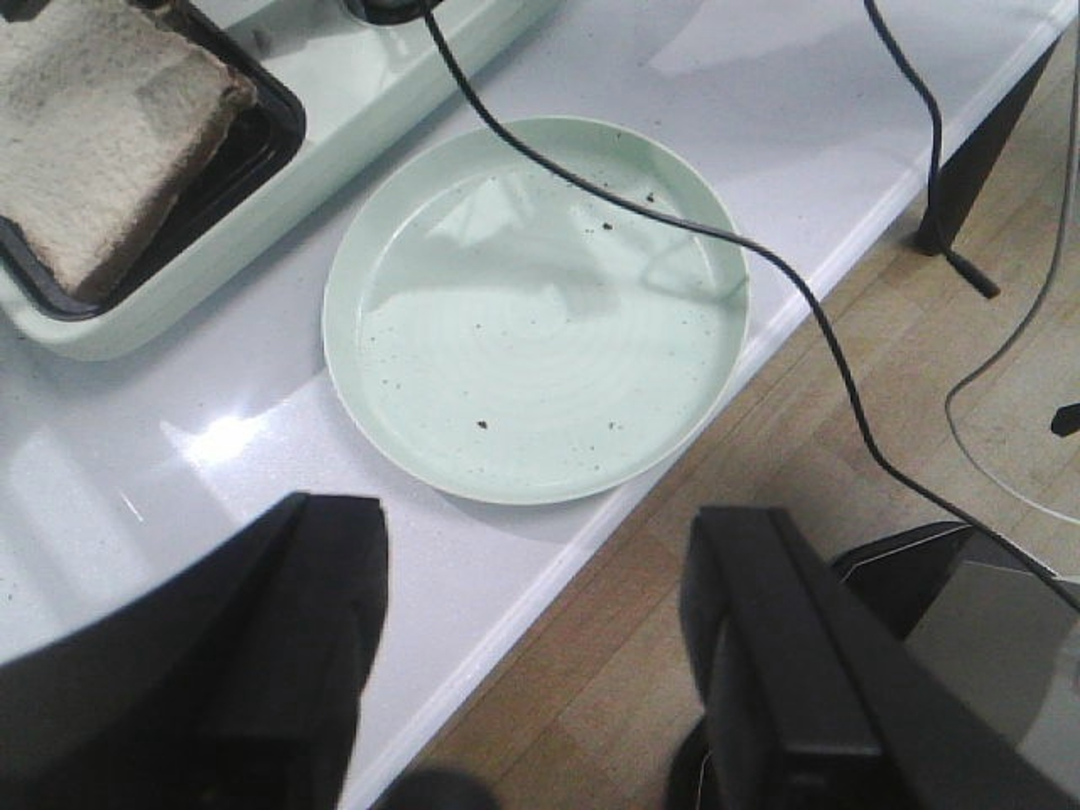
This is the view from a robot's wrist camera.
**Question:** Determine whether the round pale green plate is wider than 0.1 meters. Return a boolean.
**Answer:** True

